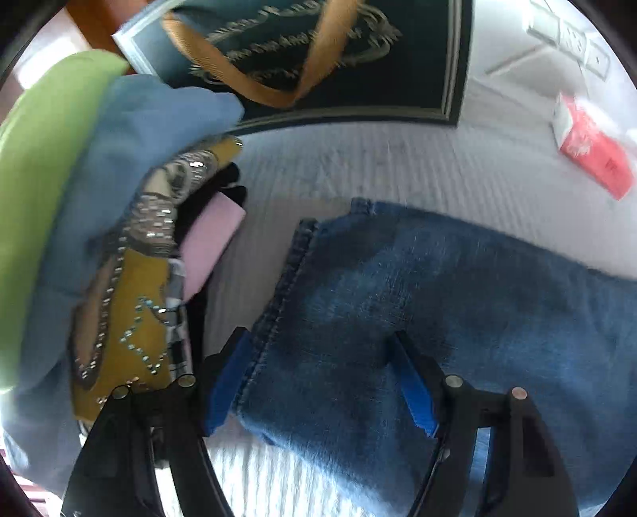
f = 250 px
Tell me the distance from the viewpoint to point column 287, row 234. 15.2 cm.
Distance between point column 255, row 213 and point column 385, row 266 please 9.5 cm.
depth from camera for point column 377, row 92 15.9 cm.
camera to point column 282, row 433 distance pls 10.5 cm.
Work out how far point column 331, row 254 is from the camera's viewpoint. 13.7 cm.
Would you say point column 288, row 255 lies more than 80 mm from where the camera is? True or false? True.
